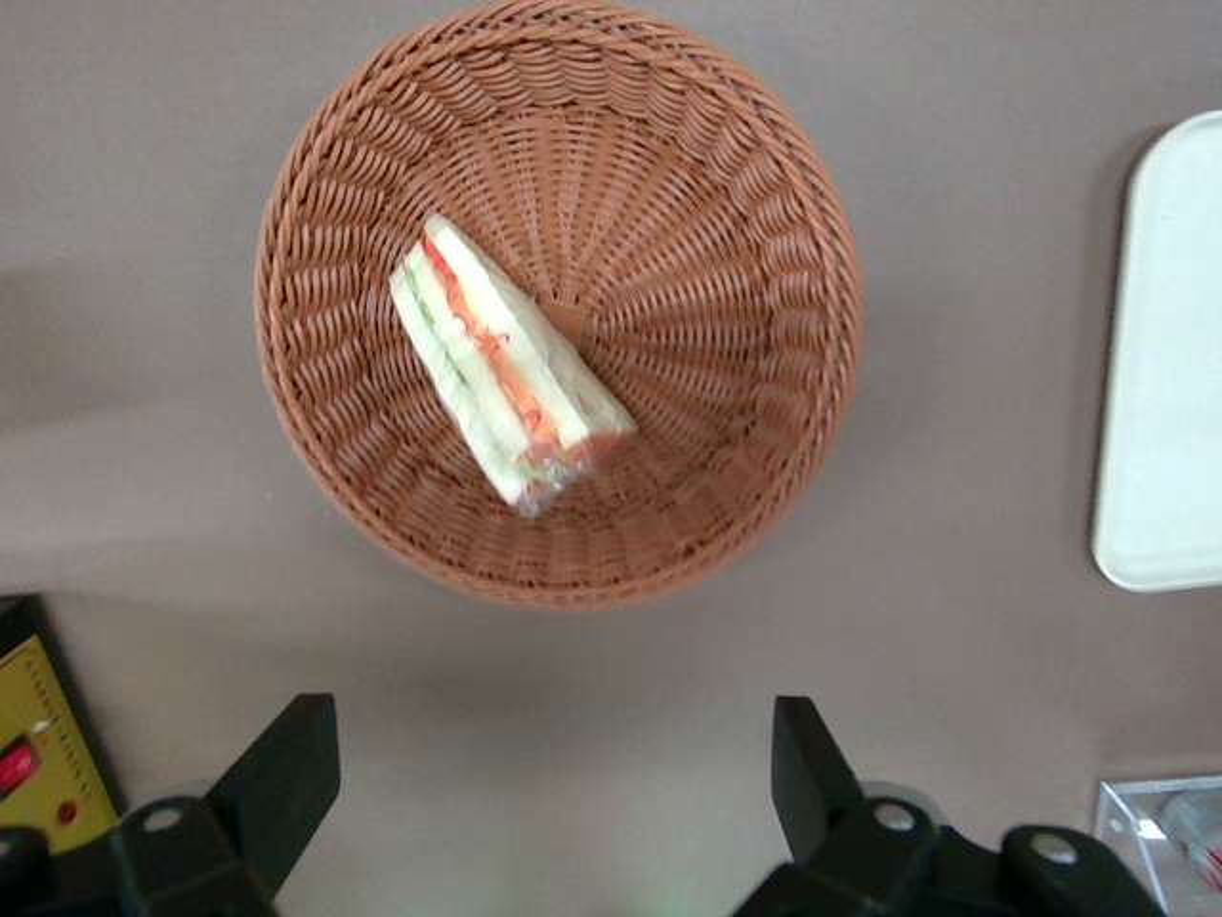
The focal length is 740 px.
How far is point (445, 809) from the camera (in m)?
0.531
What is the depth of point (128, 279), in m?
0.403
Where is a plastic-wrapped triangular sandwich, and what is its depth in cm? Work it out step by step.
Position in the image: (531, 411)
Edge pixels: (443, 400), (543, 317)
Apparent span = √((543 − 443)² + (400 − 317)²) = 130 px
Real span ≈ 5.8 cm
Depth = focal length × real span ÷ apparent span = 740 × 5.8 ÷ 130 = 33.0 cm
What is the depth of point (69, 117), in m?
0.375
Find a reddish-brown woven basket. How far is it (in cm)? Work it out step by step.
Position in the image: (631, 172)
Edge pixels: (256, 303), (858, 303)
Apparent span = 858 − 256 = 602 px
Real span ≈ 28.6 cm
Depth = focal length × real span ÷ apparent span = 740 × 28.6 ÷ 602 = 35.2 cm
